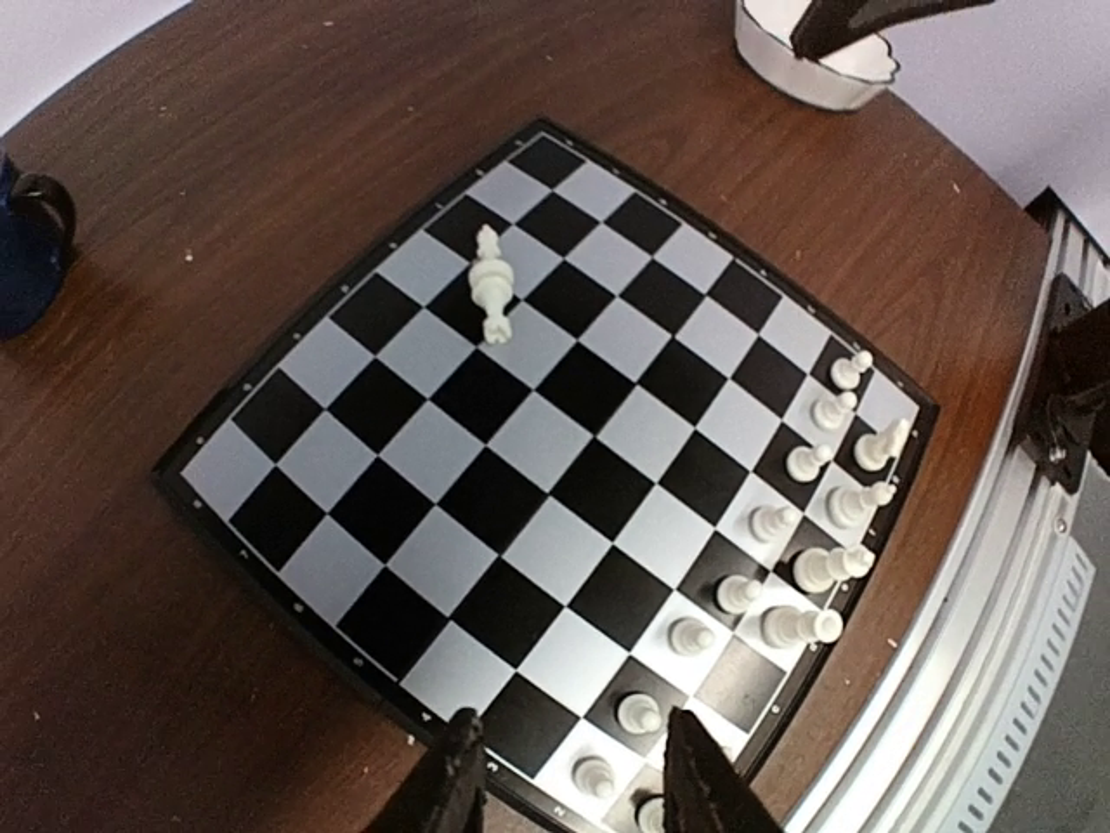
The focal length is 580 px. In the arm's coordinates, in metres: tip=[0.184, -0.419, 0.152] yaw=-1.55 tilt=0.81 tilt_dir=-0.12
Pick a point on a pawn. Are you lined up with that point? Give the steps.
Pawn: at (803, 460)
Spot straight below the gripper: (528, 689)
Offset right in the image ≈ 0.119 m
Offset up in the image ≈ 0.095 m
Image right, in the arm's axes = (cos(yaw), sin(yaw)) = (cos(-1.55), sin(-1.55)) = (0.021, -1.000)
Image up, in the arm's axes = (-sin(yaw), cos(yaw)) = (1.000, 0.021)
Move = offset right × image right + offset up × image up = 0.119 × (0.021, -1.000) + 0.095 × (1.000, 0.021) = (0.097, -0.117) m
New position = tip + move = (0.184, -0.419) + (0.097, -0.117) = (0.281, -0.536) m
Distance to move = √(0.097² + (-0.117)²) = 0.152 m
Lined up (within 0.02 m)? 0.152 ≥ 0.02, so no
